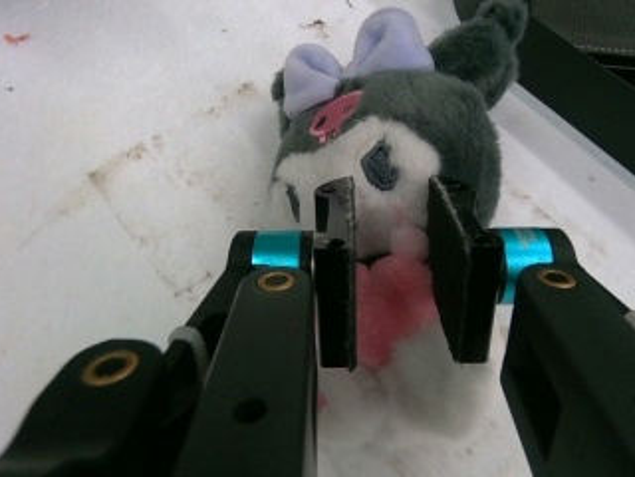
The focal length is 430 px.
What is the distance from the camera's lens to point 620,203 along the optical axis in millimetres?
154

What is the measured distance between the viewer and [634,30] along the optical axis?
17.4cm

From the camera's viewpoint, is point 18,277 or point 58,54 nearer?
point 18,277

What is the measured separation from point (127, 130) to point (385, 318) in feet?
0.446

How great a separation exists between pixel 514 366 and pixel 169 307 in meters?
0.111

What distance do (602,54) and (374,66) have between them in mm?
121

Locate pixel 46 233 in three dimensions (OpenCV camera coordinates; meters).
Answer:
(-0.096, -0.002, 0.162)

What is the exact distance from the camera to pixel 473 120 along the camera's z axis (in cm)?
10.4

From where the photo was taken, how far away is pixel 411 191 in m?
0.105

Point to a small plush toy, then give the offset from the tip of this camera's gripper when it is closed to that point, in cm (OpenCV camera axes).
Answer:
(387,128), offset (-0.2, -3.4, -0.5)

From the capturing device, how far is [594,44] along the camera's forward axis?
0.172 m

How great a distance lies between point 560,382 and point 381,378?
73 mm

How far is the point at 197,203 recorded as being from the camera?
164 mm

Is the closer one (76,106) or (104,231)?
(104,231)

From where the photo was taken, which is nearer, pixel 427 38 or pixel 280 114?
pixel 280 114

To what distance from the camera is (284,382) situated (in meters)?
0.055

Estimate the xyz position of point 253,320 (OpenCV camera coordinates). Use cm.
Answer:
(-0.9, 1.2, 6.6)

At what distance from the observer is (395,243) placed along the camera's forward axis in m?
0.107
